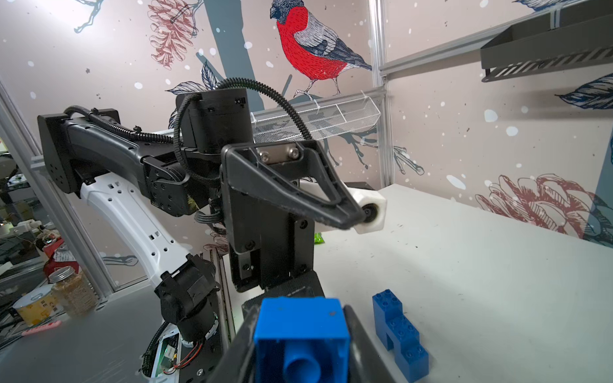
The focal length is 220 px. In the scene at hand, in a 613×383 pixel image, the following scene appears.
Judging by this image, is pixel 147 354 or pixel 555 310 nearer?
pixel 555 310

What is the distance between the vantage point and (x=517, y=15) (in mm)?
493

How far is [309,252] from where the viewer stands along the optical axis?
196mm

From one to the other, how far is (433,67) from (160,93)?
0.783 metres

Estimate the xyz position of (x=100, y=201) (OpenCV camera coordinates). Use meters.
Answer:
(-0.319, 0.014, 0.336)

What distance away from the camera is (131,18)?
51.7 centimetres

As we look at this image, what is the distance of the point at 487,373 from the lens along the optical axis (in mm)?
306

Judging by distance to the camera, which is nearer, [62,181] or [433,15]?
[62,181]

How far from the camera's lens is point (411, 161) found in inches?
33.59

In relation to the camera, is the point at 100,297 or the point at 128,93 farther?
the point at 100,297

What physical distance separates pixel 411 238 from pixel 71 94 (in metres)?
0.885

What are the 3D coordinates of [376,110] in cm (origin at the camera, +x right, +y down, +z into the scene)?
(23.8, -25.5, 75.9)

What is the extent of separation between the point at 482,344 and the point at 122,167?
546 millimetres

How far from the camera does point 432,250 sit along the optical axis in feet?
1.751

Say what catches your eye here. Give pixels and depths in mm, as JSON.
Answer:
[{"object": "square blue lego brick", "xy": [301, 341], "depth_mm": 74}]

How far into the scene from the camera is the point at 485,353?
326 millimetres

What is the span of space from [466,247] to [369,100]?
1.662 ft

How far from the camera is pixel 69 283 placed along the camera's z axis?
527 mm
